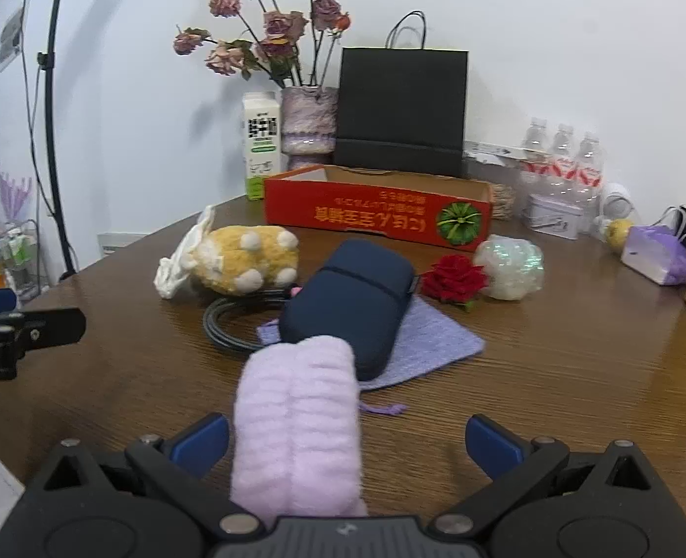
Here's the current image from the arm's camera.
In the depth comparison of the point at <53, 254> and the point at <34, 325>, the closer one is the point at <34, 325>.
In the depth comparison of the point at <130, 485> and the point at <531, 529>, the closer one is the point at <531, 529>.
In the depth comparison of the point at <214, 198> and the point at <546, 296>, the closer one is the point at <546, 296>.
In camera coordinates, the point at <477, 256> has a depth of 13.4 inches.
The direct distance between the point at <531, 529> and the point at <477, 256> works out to 12.5 inches.
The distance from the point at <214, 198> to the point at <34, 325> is 35.7 inches.
